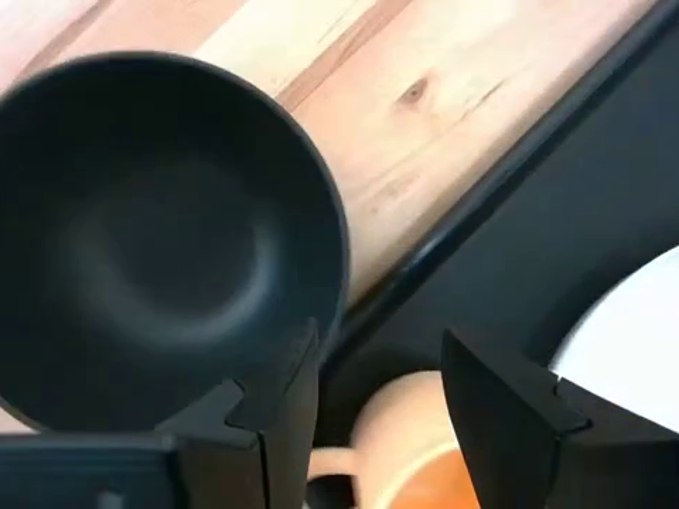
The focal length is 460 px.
> The cup at (399,446) is how far from the black bowl at (137,242) (centimetres)? Number only.
15.6
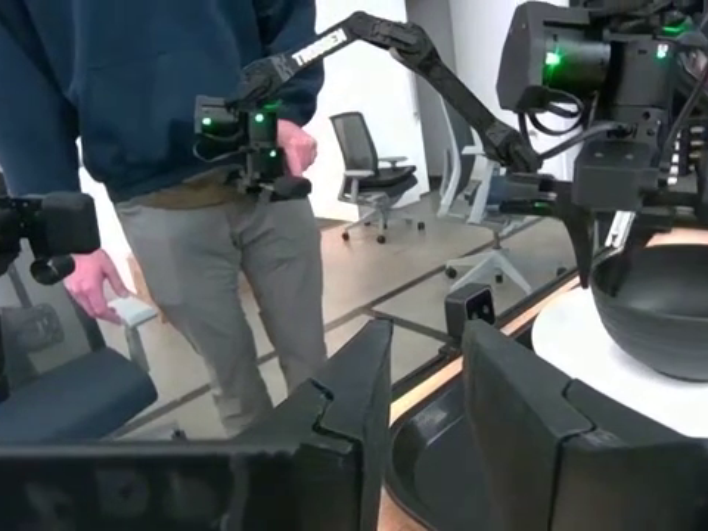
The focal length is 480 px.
> Pixel (67,75) is how far from pixel (117,59) (centimetres)? Number only.
6.8
